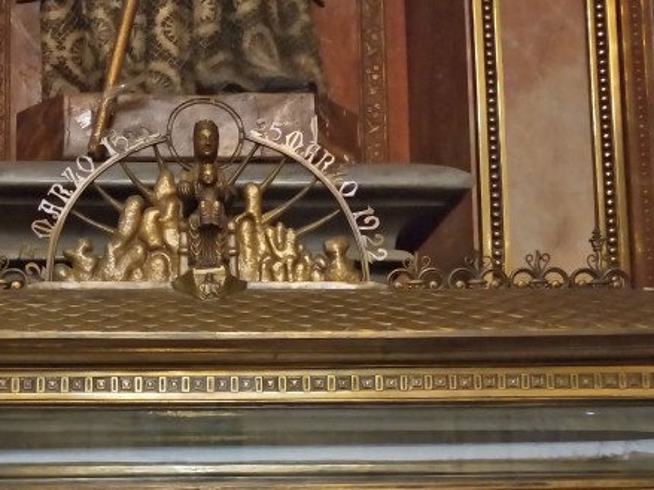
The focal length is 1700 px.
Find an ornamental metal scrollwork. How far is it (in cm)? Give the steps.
Position in the image: (516, 276)
Edges: (391, 276), (623, 270)
Apparent span = √((623 − 391)² + (276 − 270)²) = 232 px
Actual span ≈ 35.9 cm
Depth = focal length × actual span / apparent span = 1700 × 35.9 / 232 = 263.1 cm
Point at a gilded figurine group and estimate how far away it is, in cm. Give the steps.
Position in the image: (204, 234)
Edges: (64, 252), (347, 240)
Apparent span = √((347 − 64)² + (252 − 240)²) = 283 px
Actual span ≈ 41.9 cm
Depth = focal length × actual span / apparent span = 1700 × 41.9 / 283 = 251.7 cm
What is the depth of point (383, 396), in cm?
213.2
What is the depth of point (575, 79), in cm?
305.3
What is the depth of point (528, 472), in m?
2.129
